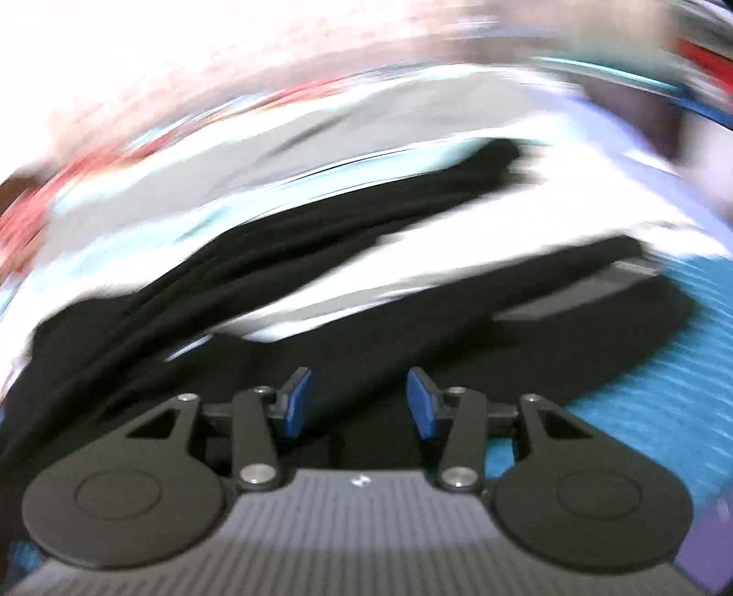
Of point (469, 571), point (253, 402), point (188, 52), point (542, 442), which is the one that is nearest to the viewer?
point (469, 571)

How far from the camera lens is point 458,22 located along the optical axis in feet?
3.539

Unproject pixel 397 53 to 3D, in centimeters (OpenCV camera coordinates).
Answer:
(16.2, -102.2, 119.1)

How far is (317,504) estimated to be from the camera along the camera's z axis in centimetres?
5.0

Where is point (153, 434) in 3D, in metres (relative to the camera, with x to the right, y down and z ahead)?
(-0.053, 0.036, 0.072)

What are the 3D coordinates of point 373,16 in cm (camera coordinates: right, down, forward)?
(5.5, -114.0, 106.3)

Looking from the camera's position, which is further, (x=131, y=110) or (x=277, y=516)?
(x=131, y=110)

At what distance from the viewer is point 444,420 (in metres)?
0.089

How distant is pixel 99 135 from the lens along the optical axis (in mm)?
1131

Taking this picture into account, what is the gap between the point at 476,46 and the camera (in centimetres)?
104.3

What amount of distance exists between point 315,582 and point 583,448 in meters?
0.060

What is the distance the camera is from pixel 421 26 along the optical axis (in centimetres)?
110.6

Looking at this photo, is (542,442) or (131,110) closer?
(542,442)

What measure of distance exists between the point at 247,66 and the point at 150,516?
152.9 cm

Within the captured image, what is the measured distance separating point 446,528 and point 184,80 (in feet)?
5.202

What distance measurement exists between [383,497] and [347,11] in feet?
5.049

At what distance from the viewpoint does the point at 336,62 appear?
1188mm

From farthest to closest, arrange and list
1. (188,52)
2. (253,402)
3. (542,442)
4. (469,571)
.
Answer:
(188,52)
(253,402)
(542,442)
(469,571)

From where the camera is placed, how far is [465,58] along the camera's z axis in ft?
3.816

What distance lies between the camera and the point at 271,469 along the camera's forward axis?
58mm

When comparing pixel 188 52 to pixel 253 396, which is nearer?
pixel 253 396

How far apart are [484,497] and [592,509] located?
0.021 meters

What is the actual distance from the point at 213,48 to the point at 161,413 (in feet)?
4.975
